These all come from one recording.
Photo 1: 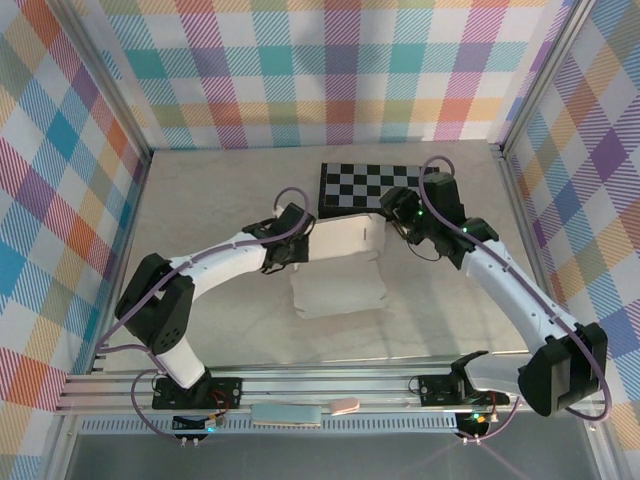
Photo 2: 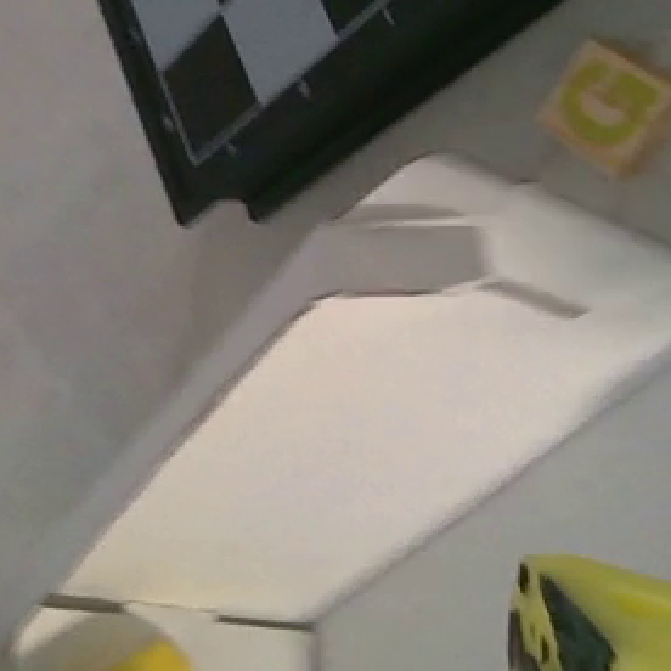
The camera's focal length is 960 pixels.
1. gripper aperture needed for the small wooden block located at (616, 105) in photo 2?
The small wooden block located at (616, 105) in photo 2: about 0.032 metres.
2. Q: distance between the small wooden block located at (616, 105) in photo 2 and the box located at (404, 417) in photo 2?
Around 0.105 metres, point to point.
